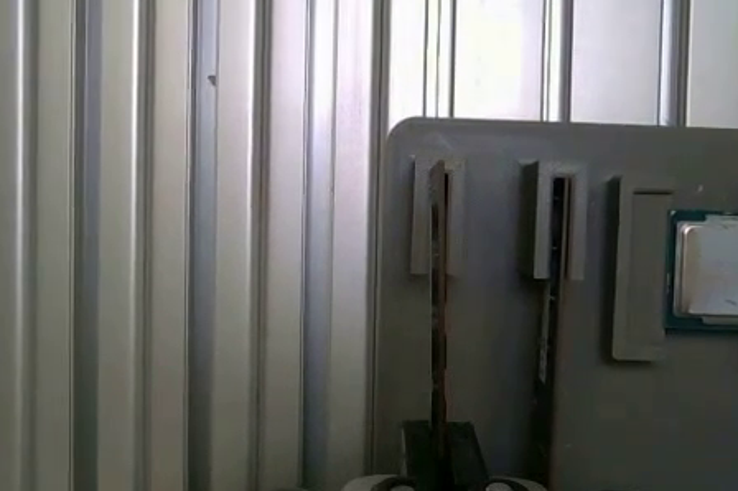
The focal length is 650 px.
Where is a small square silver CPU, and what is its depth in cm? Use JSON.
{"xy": [727, 254], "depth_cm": 20.0}
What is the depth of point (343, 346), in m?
0.219
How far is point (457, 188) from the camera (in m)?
0.204
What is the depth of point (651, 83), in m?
0.215
